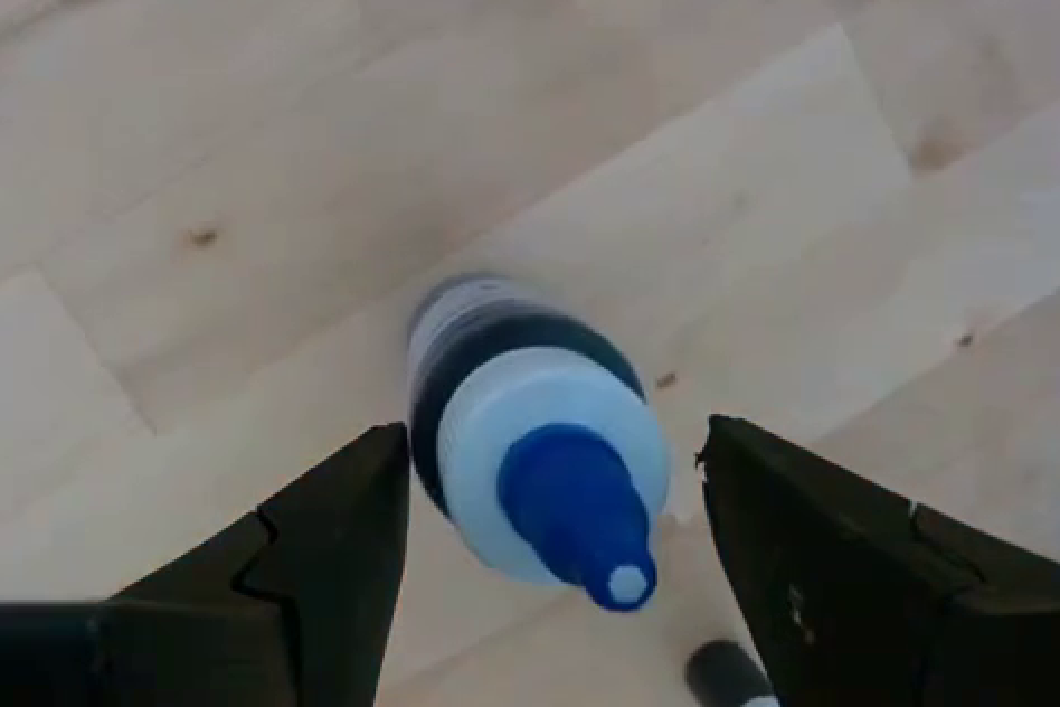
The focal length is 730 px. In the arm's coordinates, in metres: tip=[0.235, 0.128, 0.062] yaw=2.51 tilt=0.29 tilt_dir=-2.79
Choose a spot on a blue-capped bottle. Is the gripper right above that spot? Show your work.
Blue-capped bottle: pixel (535, 450)
Where the gripper would land: (551, 437)
Offset right in the image ≈ -0.008 m
Offset up in the image ≈ 0.005 m
Image right, in the arm's axes = (cos(yaw), sin(yaw)) = (cos(2.51), sin(2.51)) = (-0.807, 0.590)
Image up, in the arm's axes = (-sin(yaw), cos(yaw)) = (-0.590, -0.807)
Move = offset right · image right + offset up · image up = -0.008 · (-0.807, 0.590) + 0.005 · (-0.590, -0.807) = (0.004, -0.009) m
New position = tip + move = (0.235, 0.128) + (0.004, -0.009) = (0.239, 0.119) m
Length of the move = √(0.004² + (-0.009)²) = 0.010 m
Lined up (within 0.02 m)? 0.010 < 0.02, so yes
